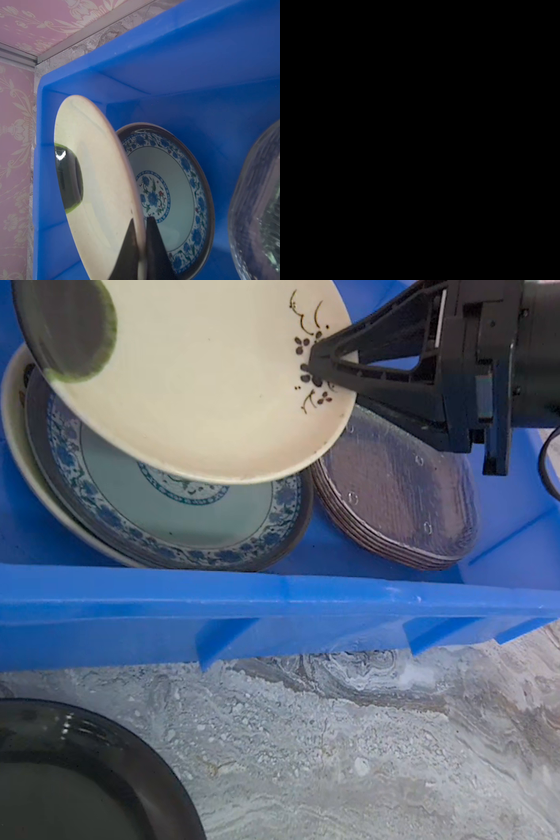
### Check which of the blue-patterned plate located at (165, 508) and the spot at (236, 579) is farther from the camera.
the blue-patterned plate located at (165, 508)

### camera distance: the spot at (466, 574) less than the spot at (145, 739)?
nope

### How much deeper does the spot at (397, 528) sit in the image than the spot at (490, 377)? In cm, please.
16.6 cm

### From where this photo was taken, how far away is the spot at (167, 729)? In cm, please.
25.7 cm

